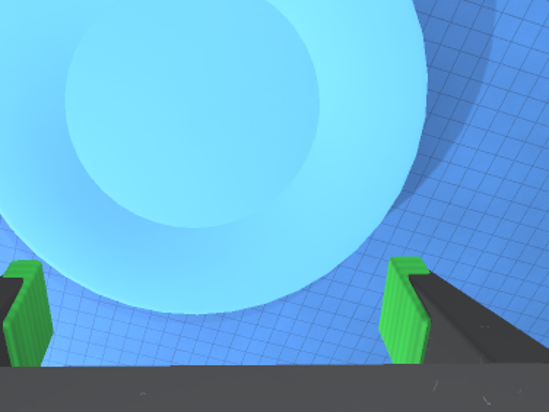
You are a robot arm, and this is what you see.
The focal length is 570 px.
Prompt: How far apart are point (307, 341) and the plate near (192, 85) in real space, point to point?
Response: Roughly 17 cm in a straight line.

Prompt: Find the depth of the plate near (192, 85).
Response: Roughly 28 cm.

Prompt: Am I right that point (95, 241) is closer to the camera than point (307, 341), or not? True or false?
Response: True

